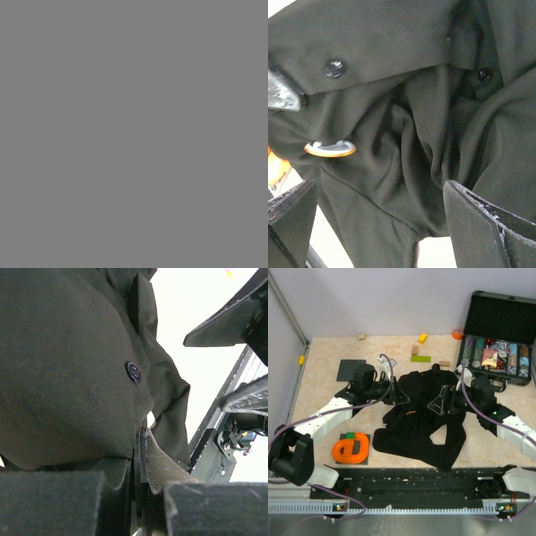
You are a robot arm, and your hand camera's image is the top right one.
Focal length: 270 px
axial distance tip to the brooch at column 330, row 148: 6.2 centimeters.
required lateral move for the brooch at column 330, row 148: Left.
